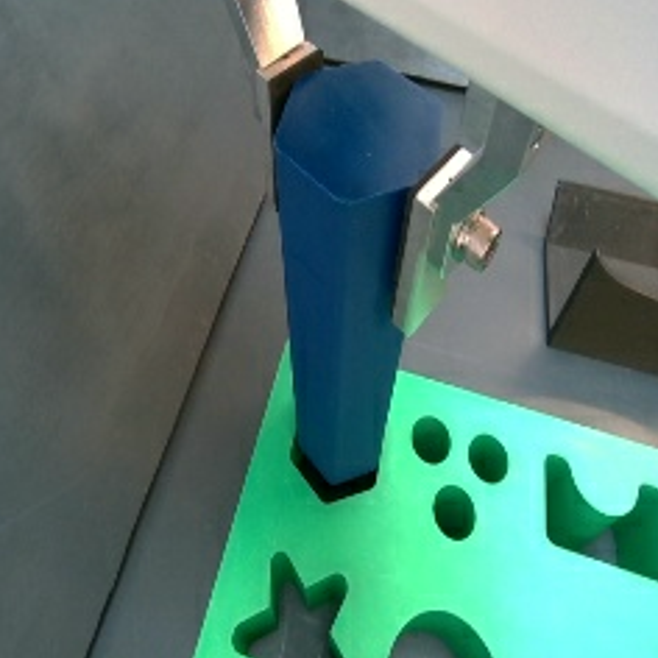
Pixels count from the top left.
I'd like the distance from the camera to the spot at pixel 82,341. Answer in inches. Leave out the unit.
10
Would you say the spot at pixel 73,511 or the spot at pixel 427,193 is farther from the camera?
spot at pixel 73,511
From this vantage point, how far off is the spot at pixel 260,455? Answer in inches. Leave out the unit.
9
Estimate depth: the spot at pixel 199,188. Answer in inches. Leave out the unit.
13
At what distance from the camera does the spot at pixel 394,623 appear? Answer in inches. Leave out the unit.
8
Estimate the distance between the camera and the spot at pixel 375,344. Answer in inches. Leave out the unit.
6
How distant is the spot at pixel 199,188 from the spot at pixel 375,344? Answer in inches. Leave out the unit.
9
